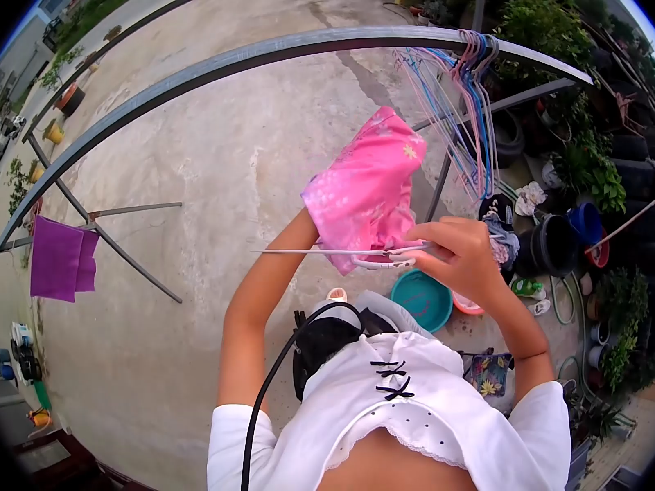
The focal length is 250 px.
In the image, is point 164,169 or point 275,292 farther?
point 164,169

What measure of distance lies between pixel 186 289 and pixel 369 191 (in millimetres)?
1575

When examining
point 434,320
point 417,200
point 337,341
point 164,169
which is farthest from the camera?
point 164,169

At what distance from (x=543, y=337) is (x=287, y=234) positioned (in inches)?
15.80

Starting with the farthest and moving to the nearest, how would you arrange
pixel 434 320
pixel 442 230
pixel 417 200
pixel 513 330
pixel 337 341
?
1. pixel 417 200
2. pixel 434 320
3. pixel 337 341
4. pixel 513 330
5. pixel 442 230

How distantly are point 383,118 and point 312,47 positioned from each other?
0.139 metres

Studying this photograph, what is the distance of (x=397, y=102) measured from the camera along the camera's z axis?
5.442ft

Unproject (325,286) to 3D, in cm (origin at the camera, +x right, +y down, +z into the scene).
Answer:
(-0.9, 23.0, 140.3)

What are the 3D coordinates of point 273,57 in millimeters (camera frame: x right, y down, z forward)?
(-65, -219, 229)

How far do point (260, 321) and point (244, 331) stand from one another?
0.092 ft

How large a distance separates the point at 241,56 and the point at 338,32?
4.59 inches

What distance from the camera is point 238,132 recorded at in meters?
1.661

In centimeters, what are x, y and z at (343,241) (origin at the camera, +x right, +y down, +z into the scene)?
(1.9, -0.5, 31.6)

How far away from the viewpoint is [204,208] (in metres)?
1.535

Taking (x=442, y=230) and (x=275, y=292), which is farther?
(x=275, y=292)

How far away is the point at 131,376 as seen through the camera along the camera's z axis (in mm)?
1315

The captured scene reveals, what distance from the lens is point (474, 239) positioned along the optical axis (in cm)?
19.6

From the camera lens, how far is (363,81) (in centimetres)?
176.9

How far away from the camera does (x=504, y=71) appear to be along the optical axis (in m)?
1.127

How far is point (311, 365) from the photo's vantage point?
1.475 ft

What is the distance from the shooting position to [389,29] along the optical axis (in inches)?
8.56

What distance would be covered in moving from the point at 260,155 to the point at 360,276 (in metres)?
1.015

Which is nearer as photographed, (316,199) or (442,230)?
(442,230)
